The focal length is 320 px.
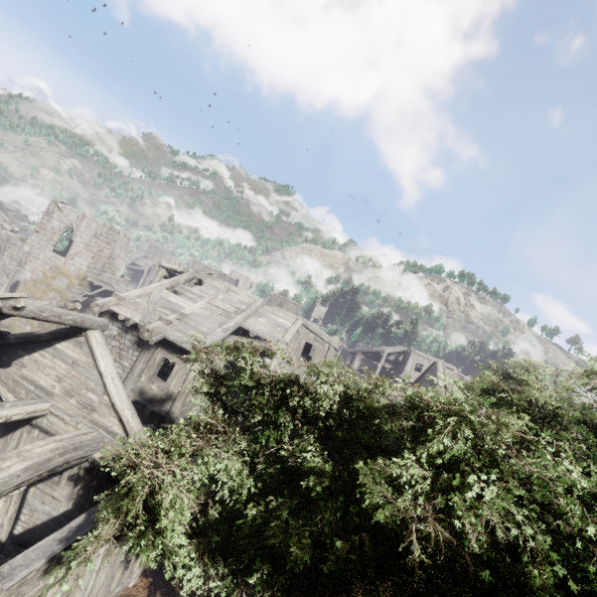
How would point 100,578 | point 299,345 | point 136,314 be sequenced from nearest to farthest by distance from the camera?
point 100,578 → point 136,314 → point 299,345

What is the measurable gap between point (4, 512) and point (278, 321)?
1164 cm

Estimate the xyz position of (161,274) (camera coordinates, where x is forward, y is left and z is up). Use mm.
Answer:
(19475, 8367, 1437)

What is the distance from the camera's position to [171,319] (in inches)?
545

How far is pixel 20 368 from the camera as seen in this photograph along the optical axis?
10348mm

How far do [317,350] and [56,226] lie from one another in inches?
1031

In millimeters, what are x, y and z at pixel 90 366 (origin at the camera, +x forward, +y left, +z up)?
(10003, 6507, -2123)

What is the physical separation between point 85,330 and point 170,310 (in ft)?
14.6

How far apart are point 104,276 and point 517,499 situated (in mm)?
33666

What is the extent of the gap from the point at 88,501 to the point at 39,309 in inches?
231

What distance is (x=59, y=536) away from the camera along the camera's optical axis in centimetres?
595

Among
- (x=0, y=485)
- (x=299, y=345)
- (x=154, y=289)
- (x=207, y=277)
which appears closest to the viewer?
(x=0, y=485)

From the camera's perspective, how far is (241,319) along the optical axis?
50.3ft

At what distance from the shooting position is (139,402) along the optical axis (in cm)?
1435

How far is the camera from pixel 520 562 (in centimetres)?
324

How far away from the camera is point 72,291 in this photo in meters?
27.2

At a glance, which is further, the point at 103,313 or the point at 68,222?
the point at 68,222

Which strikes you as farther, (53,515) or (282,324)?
(282,324)

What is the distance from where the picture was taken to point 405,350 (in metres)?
35.4

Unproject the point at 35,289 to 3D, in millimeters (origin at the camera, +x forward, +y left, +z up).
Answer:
(27318, 22440, 739)

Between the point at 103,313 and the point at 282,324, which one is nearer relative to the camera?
the point at 103,313

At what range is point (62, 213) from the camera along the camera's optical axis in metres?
28.1

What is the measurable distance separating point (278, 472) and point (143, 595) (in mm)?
6920
